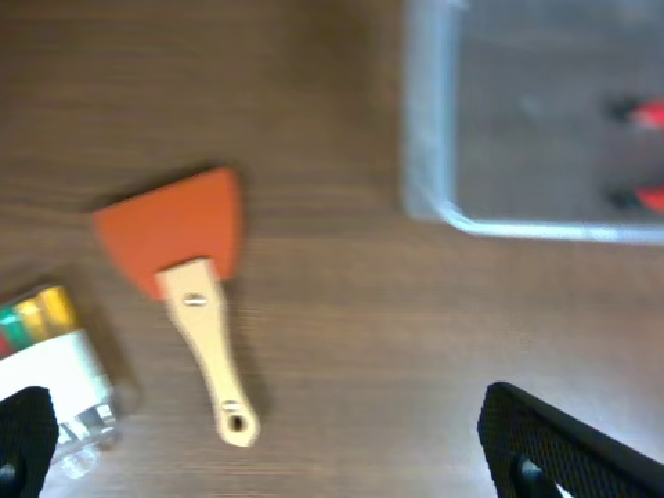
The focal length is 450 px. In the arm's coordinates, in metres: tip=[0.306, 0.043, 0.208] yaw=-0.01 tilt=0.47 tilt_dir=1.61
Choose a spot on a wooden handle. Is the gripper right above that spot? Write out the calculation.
Wooden handle: at (188, 282)
Where the gripper would land: (278, 303)
Gap right in the picture ≈ -0.059 m
Gap up in the picture ≈ 0.014 m
Picture right, in the arm's axes = (cos(yaw), sin(yaw)) = (cos(-0.01), sin(-0.01)) = (1.000, -0.010)
Picture up, in the arm's axes = (-sin(yaw), cos(yaw)) = (0.010, 1.000)
Move = gap right × picture right + gap up × picture up = -0.059 × (1.000, -0.010) + 0.014 × (0.010, 1.000) = (-0.059, 0.015) m
New position = tip + move = (0.306, 0.043) + (-0.059, 0.015) = (0.247, 0.058) m
Length of the move = √((-0.059)² + 0.015²) = 0.061 m
Lined up (within 0.02 m)? 0.061 ≥ 0.02, so no
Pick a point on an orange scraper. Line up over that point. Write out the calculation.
Orange scraper: at (169, 230)
Where the gripper would land: (278, 303)
Gap right in the picture ≈ -0.072 m
Gap up in the picture ≈ 0.049 m
Picture right, in the arm's axes = (cos(yaw), sin(yaw)) = (cos(-0.01), sin(-0.01)) = (1.000, -0.010)
Picture up, in the arm's axes = (-sin(yaw), cos(yaw)) = (0.010, 1.000)
Move = gap right × picture right + gap up × picture up = -0.072 × (1.000, -0.010) + 0.049 × (0.010, 1.000) = (-0.072, 0.050) m
New position = tip + move = (0.306, 0.043) + (-0.072, 0.050) = (0.234, 0.093) m
Length of the move = √((-0.072)² + 0.050²) = 0.088 m
Lined up before the move (within 0.02 m)? 0.088 ≥ 0.02, so no
